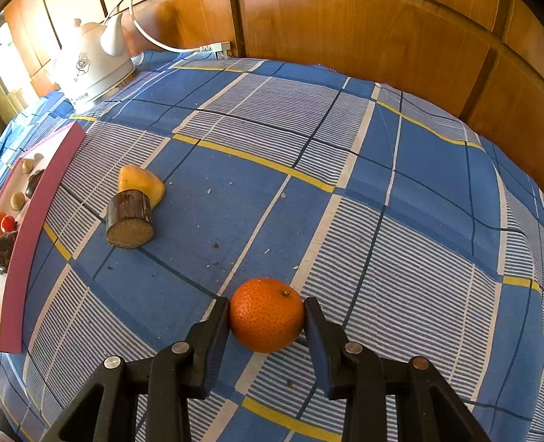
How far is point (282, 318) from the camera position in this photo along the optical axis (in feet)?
0.321

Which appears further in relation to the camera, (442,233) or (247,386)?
(442,233)

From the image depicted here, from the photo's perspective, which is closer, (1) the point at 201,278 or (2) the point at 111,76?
(1) the point at 201,278

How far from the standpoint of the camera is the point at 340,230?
0.155m

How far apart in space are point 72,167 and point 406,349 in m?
0.378

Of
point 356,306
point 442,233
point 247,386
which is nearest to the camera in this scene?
point 247,386

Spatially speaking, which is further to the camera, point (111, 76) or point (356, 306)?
point (111, 76)

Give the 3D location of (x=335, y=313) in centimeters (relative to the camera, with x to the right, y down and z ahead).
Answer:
(3.9, 5.5, 12.7)

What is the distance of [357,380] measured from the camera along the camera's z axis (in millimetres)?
57

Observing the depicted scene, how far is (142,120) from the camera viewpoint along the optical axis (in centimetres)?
23.4

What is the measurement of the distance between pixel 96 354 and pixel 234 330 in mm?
112

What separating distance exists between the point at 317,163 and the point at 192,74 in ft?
0.866

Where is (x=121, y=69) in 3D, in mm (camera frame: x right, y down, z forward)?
(-270, -289, 293)

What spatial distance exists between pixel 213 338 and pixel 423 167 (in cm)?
22.2

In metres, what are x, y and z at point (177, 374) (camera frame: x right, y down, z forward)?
(-0.030, 0.049, 0.058)

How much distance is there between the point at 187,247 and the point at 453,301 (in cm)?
19.9

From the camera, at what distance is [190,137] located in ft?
0.691

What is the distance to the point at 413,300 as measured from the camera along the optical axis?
0.420 feet

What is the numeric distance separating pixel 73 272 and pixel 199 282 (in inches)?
4.77

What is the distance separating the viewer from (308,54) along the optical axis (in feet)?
0.978

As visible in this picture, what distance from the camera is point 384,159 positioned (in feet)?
0.619

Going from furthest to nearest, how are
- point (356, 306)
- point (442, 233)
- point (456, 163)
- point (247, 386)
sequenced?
1. point (456, 163)
2. point (442, 233)
3. point (356, 306)
4. point (247, 386)

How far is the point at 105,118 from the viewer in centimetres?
25.2
